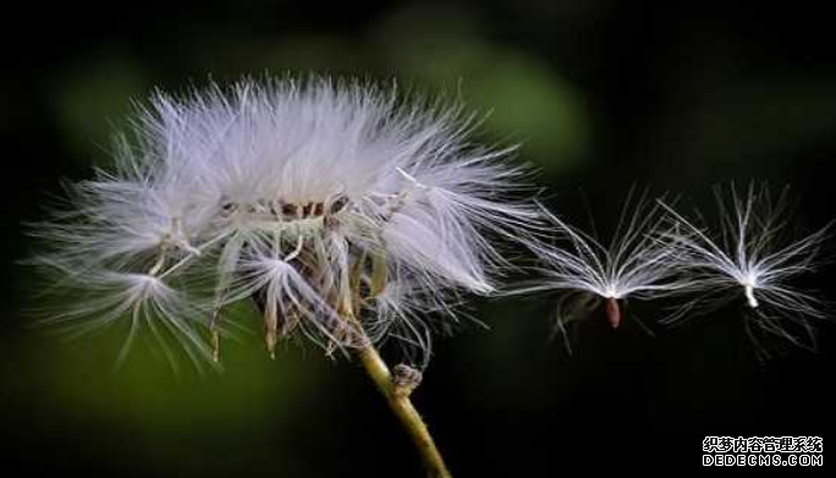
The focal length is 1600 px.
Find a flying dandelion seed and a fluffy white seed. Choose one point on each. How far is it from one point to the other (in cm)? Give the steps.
Flying dandelion seed: at (751, 263), depth ≈ 13.0 cm
Fluffy white seed: at (295, 210), depth ≈ 11.7 cm
Difference across the image ≈ 3.6 cm
Depth difference = 13.0 − 11.7 = 1.3 cm
Total distance = √(difference across the image² + depth difference²) = √(3.6² + 1.3²) = 3.8 cm
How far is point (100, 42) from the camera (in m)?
0.178
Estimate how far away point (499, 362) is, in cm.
17.7
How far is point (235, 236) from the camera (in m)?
0.118
